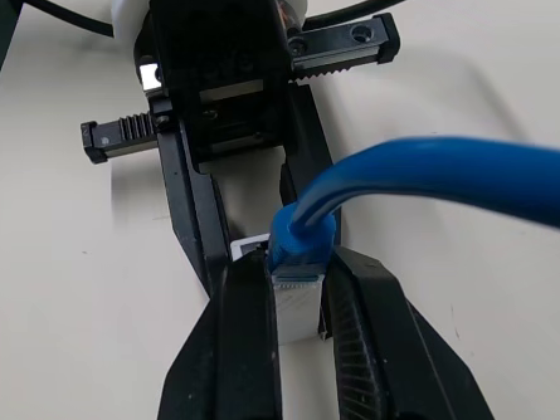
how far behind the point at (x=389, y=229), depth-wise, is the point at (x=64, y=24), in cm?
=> 7.5 centimeters.
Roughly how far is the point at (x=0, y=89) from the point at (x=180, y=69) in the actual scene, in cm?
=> 14.0 centimeters.
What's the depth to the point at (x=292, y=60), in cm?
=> 14.2 centimeters.
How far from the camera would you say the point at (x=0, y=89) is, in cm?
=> 22.6 centimeters.
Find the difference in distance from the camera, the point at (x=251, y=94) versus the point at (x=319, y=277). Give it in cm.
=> 5.1 centimeters.
